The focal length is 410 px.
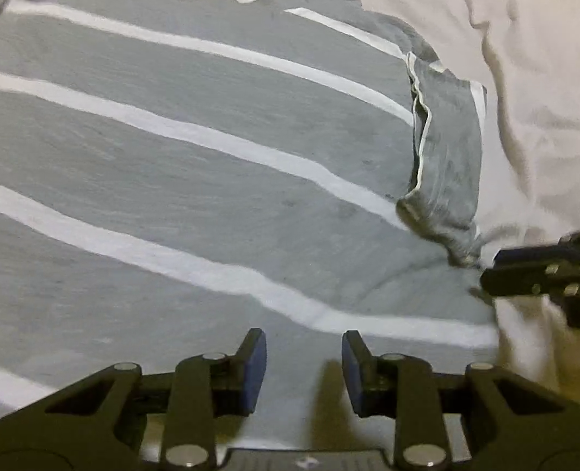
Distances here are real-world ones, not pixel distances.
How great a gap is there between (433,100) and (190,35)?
0.14 m

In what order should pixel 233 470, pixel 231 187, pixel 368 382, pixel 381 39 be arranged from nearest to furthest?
pixel 233 470 < pixel 368 382 < pixel 231 187 < pixel 381 39

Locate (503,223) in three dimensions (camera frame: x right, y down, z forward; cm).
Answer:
(11.9, -0.8, 20.7)

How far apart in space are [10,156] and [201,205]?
83 millimetres

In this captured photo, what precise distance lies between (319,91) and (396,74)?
6.2 cm

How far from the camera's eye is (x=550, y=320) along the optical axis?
0.18 metres

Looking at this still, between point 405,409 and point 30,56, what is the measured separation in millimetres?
215

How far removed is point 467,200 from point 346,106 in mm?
78

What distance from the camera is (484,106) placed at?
24.1 centimetres

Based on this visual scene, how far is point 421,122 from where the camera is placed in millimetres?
212

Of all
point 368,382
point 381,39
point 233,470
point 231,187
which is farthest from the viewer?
point 381,39

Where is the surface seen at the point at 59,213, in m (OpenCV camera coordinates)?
(-0.083, -0.009, 0.129)

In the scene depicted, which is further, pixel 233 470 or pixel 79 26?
pixel 79 26

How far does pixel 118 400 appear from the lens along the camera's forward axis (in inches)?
3.00

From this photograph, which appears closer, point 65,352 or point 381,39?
point 65,352

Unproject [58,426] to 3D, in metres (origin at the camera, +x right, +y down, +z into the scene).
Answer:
(-0.045, 0.036, 0.063)

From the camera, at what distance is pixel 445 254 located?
178 mm

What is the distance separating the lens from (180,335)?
0.402 feet

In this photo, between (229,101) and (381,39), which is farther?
(381,39)

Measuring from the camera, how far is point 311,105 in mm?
193

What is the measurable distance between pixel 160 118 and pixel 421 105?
0.14 meters

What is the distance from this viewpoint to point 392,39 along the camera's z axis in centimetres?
25.0

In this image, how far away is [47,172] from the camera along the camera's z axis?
13.5 centimetres
